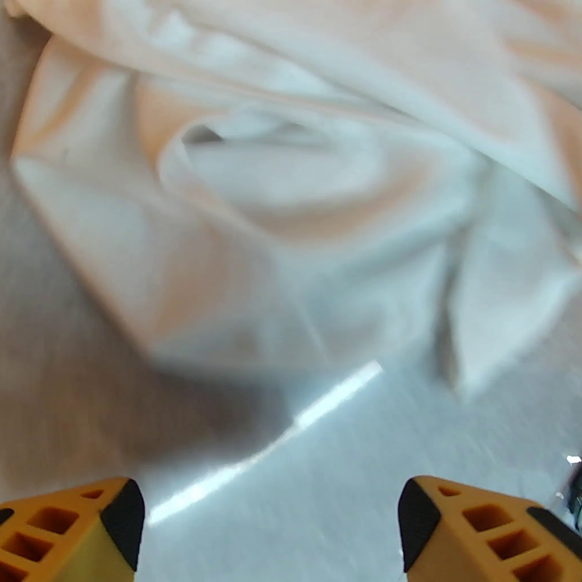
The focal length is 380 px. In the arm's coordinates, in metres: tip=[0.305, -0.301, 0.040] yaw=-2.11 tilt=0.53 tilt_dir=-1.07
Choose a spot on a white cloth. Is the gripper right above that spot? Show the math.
White cloth: pixel (277, 186)
Where the gripper would land: (216, 439)
Gap right in the image ≈ 0.018 m
Gap up in the image ≈ 0.081 m
Image right, in the arm's axes = (cos(yaw), sin(yaw)) = (cos(-2.11), sin(-2.11)) = (-0.513, -0.858)
Image up, in the arm's axes = (-sin(yaw), cos(yaw)) = (0.858, -0.513)
Move = gap right · image right + gap up · image up = 0.018 · (-0.513, -0.858) + 0.081 · (0.858, -0.513) = (0.060, -0.057) m
Target = tip + move = (0.305, -0.301) + (0.060, -0.057) = (0.365, -0.358) m
Length of the move = √(0.060² + (-0.057)²) = 0.083 m
Lined up (within 0.02 m)? 0.083 ≥ 0.02, so no
